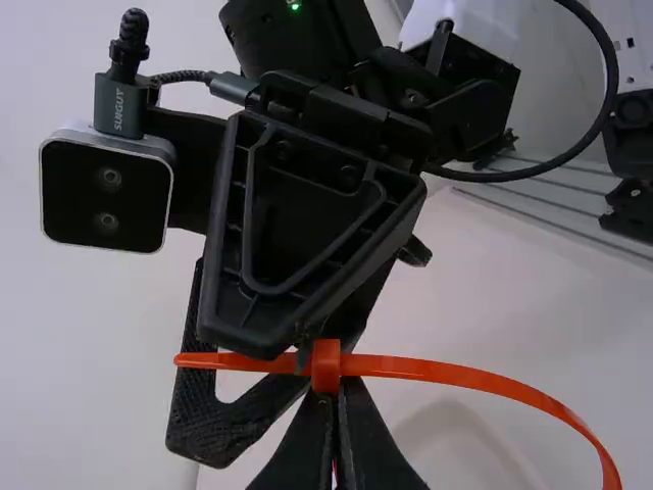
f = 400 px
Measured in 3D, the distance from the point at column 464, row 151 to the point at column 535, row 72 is 79.9 cm.
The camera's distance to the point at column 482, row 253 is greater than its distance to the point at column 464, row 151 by 42.8 cm.
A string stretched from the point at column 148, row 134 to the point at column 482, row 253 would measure 58.6 cm.
